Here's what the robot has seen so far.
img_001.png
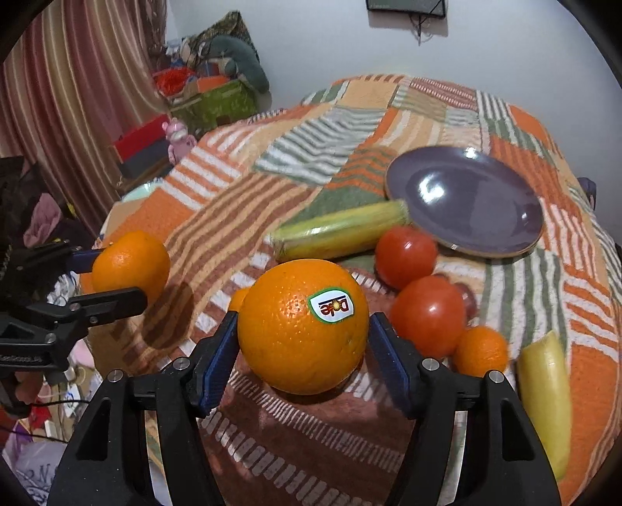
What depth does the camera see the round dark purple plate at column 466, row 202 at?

21.3 cm

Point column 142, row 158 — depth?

76.6 cm

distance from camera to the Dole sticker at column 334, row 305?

9.7 cm

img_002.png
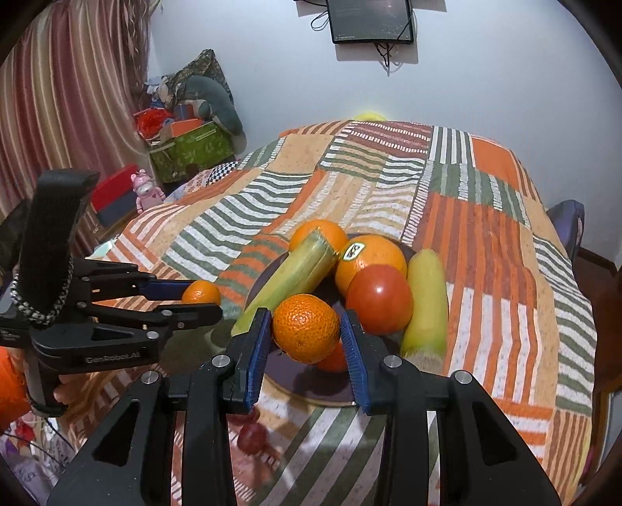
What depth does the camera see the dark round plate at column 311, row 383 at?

17.0 cm

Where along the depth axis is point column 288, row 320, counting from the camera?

11.3 cm

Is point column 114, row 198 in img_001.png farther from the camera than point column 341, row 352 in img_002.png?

Yes

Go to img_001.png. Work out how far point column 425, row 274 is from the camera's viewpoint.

14.4 cm

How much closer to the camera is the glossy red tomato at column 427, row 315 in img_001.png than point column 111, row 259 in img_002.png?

20.8 cm

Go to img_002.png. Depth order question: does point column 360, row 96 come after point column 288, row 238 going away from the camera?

Yes

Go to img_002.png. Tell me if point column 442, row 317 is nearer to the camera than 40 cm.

Yes

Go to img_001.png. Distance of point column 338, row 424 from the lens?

10.6 cm

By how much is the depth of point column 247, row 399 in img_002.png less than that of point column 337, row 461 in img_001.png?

2.3 cm

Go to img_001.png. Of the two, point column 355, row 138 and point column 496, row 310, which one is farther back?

Point column 355, row 138

